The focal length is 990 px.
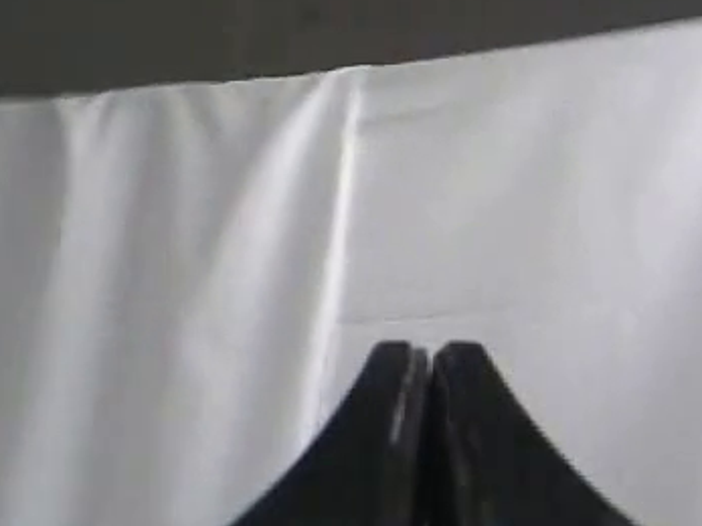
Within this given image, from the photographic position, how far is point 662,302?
2.334 ft

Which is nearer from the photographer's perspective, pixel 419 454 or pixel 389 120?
pixel 419 454

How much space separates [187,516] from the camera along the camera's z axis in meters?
0.73

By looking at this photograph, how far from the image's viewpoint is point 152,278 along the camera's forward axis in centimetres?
83.9

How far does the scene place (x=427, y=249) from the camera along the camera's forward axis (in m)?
0.79

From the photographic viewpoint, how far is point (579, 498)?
0.268ft

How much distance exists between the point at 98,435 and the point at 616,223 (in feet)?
1.40

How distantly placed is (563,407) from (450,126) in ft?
0.87

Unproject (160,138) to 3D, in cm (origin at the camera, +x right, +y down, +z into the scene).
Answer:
(-17.2, -11.3, 91.0)

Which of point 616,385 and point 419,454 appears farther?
point 616,385

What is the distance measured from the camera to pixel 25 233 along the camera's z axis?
2.905 feet

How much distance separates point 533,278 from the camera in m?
0.75

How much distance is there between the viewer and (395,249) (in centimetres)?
80.0

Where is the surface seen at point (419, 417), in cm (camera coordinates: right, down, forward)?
(0.7, 1.5, 9.8)

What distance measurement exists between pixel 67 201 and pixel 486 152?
367 mm

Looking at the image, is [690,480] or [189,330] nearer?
[690,480]

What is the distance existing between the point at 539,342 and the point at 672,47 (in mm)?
278

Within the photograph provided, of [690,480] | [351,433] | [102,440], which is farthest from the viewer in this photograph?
[102,440]

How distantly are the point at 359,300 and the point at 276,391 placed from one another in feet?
0.31

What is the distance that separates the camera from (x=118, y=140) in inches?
36.03

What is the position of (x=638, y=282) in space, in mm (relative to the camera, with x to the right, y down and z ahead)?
(211, 14, 725)

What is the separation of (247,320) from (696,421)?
13.59 inches

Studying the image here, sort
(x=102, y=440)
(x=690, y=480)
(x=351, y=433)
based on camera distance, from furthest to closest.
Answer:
(x=102, y=440)
(x=690, y=480)
(x=351, y=433)
